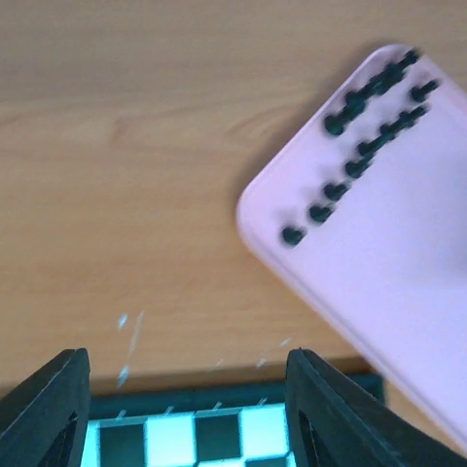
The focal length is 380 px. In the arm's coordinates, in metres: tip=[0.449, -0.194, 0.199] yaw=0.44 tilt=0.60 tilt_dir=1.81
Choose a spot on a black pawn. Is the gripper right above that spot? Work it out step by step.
Black pawn: at (292, 235)
Going straight down, the gripper lands at: (154, 320)
Gap right in the picture ≈ 0.101 m
Gap up in the picture ≈ 0.063 m
Picture right, in the arm's axes = (cos(yaw), sin(yaw)) = (cos(0.44), sin(0.44)) = (0.905, 0.426)
Picture up, in the arm's axes = (-sin(yaw), cos(yaw)) = (-0.426, 0.905)
Move = gap right × picture right + gap up × picture up = 0.101 × (0.905, 0.426) + 0.063 × (-0.426, 0.905) = (0.065, 0.100) m
Target = tip + move = (0.449, -0.194) + (0.065, 0.100) = (0.514, -0.094) m
Length of the move = √(0.065² + 0.100²) = 0.119 m
Lined up (within 0.02 m)? 0.119 ≥ 0.02, so no
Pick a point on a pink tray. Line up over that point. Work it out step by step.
Pink tray: at (400, 269)
Going straight down, the gripper lands at: (154, 320)
Gap right in the picture ≈ 0.194 m
Gap up in the picture ≈ 0.038 m
Picture right, in the arm's axes = (cos(yaw), sin(yaw)) = (cos(0.44), sin(0.44)) = (0.905, 0.426)
Picture up, in the arm's axes = (-sin(yaw), cos(yaw)) = (-0.426, 0.905)
Move = gap right × picture right + gap up × picture up = 0.194 × (0.905, 0.426) + 0.038 × (-0.426, 0.905) = (0.159, 0.117) m
Target = tip + move = (0.449, -0.194) + (0.159, 0.117) = (0.608, -0.077) m
Length of the move = √(0.159² + 0.117²) = 0.197 m
Already lined up (within 0.02 m)? 0.197 ≥ 0.02, so no
